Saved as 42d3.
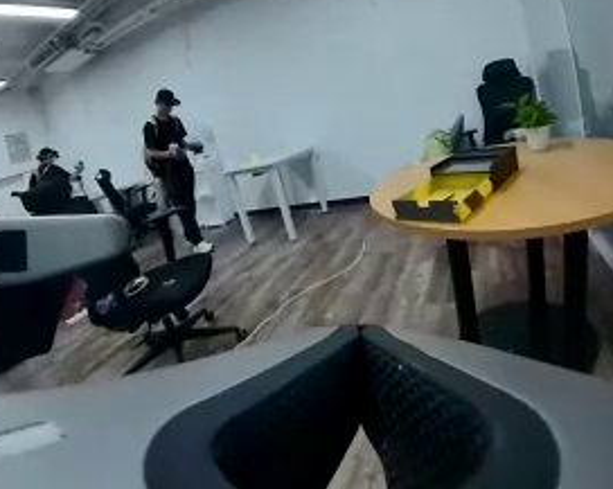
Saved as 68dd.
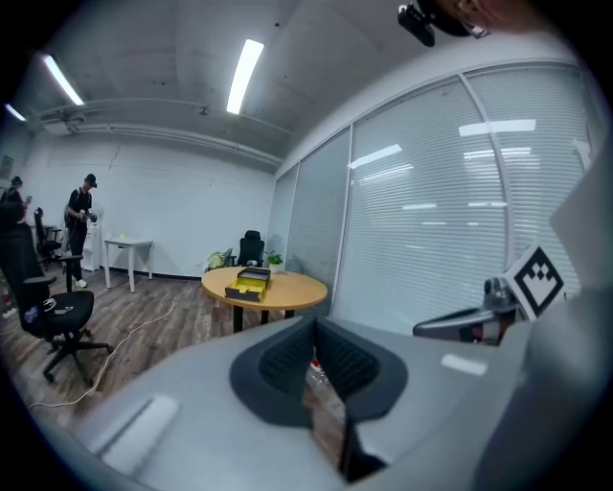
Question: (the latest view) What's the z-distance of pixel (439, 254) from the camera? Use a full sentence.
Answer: The scene depth at pixel (439, 254) is 0.62 m.

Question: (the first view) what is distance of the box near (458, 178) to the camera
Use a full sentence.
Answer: The camera is separated from the box near (458, 178) by 0.93 m.

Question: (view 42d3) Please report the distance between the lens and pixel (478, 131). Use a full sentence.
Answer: The depth of pixel (478, 131) is 2.78 m.

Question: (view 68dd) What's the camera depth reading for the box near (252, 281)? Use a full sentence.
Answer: The scene depth at the box near (252, 281) is 0.92 m.

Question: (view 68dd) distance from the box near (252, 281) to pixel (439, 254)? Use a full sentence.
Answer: Pixel (439, 254) lies at a distance from the box near (252, 281) of about 1.14 m.

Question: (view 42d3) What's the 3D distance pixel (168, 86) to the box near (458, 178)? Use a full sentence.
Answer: A straight line from pixel (168, 86) to the box near (458, 178) would be 4.44 m long.

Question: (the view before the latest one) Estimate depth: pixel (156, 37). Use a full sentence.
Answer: The distance between the lens and pixel (156, 37) is 3.95 m.

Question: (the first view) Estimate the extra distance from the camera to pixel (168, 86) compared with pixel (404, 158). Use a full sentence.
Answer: The range offset of pixel (168, 86) beyond pixel (404, 158) is 0.91 m.

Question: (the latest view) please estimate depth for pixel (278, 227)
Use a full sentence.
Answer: The scene depth at pixel (278, 227) is 2.56 m.

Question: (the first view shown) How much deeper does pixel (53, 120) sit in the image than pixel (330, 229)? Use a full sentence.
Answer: The depth gap between pixel (330, 229) and the farther pixel (53, 120) is 2.61 m.

